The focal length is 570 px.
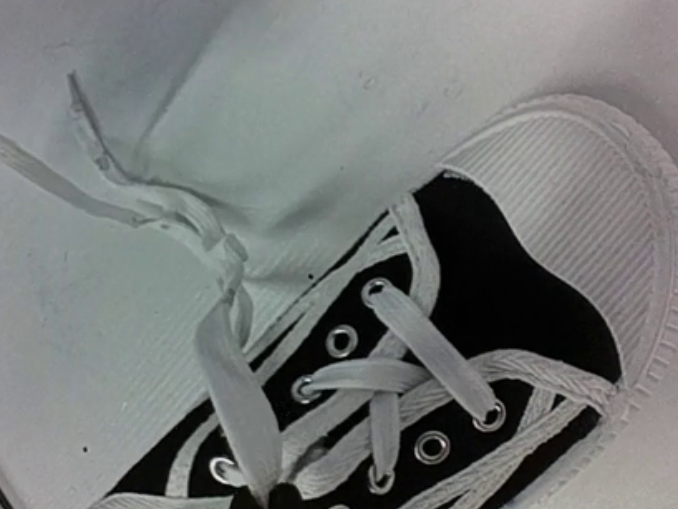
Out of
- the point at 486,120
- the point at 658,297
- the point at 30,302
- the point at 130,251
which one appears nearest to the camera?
the point at 658,297

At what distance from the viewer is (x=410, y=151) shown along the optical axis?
7.90 inches

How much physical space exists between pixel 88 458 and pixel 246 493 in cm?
19.2

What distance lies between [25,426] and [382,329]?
21.4 cm

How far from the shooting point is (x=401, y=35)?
8.03 inches

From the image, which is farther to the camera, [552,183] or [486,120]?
[486,120]

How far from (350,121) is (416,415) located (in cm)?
11.3

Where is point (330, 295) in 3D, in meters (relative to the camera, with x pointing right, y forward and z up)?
(-0.002, 0.156, -0.011)

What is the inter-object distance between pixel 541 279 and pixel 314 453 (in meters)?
0.075

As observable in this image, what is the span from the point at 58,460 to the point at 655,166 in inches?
10.97

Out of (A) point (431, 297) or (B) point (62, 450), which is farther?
(B) point (62, 450)

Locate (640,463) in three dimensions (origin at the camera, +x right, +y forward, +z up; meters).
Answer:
(0.103, 0.168, -0.071)

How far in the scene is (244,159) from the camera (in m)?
0.222

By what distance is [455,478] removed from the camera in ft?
0.454

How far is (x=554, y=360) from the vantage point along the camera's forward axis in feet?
0.463

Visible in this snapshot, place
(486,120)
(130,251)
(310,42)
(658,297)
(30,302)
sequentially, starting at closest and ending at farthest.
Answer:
(658,297) → (486,120) → (310,42) → (130,251) → (30,302)

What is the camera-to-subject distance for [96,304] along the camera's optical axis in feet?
0.797

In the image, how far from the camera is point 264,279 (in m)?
0.217

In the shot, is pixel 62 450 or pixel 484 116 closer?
pixel 484 116

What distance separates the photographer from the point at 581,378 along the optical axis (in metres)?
0.139

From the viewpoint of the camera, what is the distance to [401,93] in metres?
0.203

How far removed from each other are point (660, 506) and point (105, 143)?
273 millimetres

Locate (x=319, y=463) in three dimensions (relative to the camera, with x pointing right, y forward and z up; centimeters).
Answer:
(-0.4, 14.0, -5.4)
